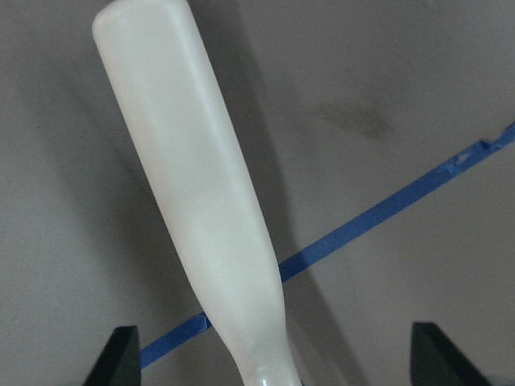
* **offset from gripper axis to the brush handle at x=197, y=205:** 0.028 m to the left and 0.045 m up
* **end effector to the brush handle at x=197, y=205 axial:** 0.018 m
